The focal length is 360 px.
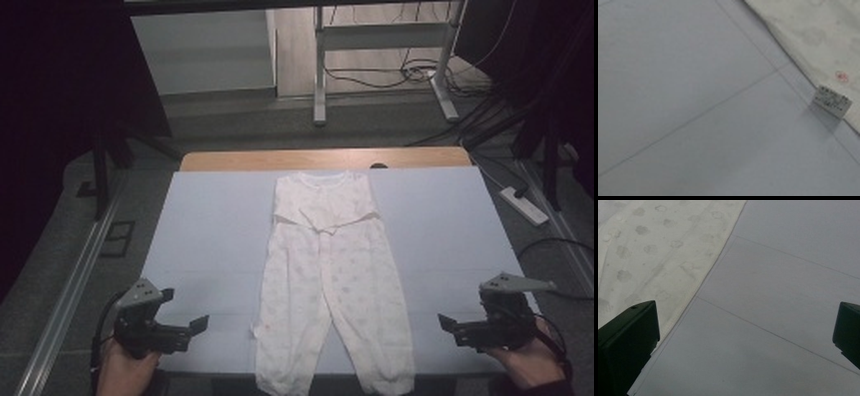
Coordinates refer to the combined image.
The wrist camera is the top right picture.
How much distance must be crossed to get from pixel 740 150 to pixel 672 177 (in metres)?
0.039

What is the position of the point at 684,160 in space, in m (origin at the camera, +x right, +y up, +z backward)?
(-0.023, -0.031, -0.179)

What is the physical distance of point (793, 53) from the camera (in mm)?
226

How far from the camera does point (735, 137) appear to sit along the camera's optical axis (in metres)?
0.193

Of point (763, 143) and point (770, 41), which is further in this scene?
point (770, 41)

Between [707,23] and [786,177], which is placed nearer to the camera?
[786,177]

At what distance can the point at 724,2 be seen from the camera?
238mm

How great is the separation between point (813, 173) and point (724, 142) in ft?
0.163

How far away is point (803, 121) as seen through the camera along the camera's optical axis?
0.684 ft

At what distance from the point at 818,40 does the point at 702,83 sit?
0.279 feet

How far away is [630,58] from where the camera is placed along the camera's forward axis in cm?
20.0

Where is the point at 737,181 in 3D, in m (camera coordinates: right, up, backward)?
(0.004, -0.042, -0.181)

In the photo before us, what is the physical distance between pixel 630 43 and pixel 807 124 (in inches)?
4.42

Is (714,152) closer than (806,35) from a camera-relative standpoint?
Yes

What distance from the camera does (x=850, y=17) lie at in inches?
10.06

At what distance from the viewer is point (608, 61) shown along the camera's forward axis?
0.195 m

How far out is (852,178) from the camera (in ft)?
0.650
